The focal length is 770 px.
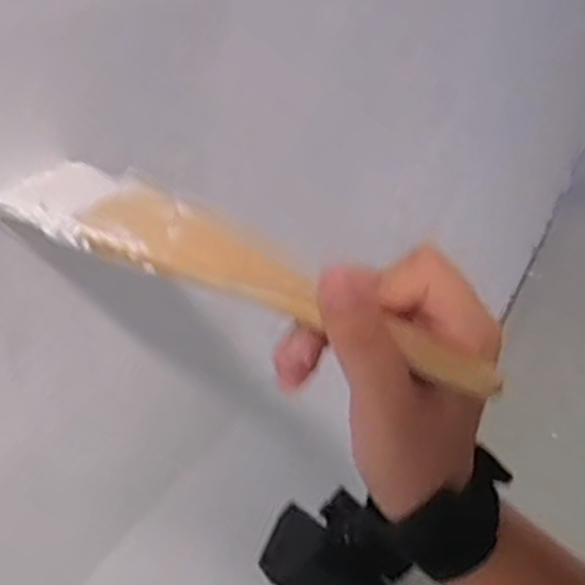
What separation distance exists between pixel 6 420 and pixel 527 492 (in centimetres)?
158.9

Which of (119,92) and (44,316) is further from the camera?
(119,92)

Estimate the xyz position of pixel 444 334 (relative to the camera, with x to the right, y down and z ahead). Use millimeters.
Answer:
(53, 15, 268)

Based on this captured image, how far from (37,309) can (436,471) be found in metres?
0.184

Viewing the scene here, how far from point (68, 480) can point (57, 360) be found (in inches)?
2.82

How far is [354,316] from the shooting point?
258 mm

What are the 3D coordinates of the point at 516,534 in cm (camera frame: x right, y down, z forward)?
(9.0, 9.7, 30.4)

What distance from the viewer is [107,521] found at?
43.7 centimetres

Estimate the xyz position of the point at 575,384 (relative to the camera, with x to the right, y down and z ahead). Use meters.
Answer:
(0.739, 0.241, 1.991)

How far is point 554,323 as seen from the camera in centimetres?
212.8

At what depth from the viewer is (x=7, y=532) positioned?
35.5 cm

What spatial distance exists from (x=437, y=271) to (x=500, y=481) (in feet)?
0.331

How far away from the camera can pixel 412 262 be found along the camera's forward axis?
10.37 inches

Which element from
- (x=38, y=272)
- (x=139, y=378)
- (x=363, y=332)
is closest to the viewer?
(x=363, y=332)

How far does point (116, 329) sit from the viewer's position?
39.5cm

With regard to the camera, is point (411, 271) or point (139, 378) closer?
point (411, 271)

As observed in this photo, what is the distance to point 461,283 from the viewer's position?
0.879 feet

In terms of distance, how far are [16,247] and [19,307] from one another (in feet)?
0.087

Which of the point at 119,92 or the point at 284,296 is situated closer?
the point at 284,296

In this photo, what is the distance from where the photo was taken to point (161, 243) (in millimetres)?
282

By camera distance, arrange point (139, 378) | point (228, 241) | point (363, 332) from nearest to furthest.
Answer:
point (363, 332), point (228, 241), point (139, 378)

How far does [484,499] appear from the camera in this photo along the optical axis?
1.021 feet

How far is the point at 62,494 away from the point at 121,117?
88.70 inches
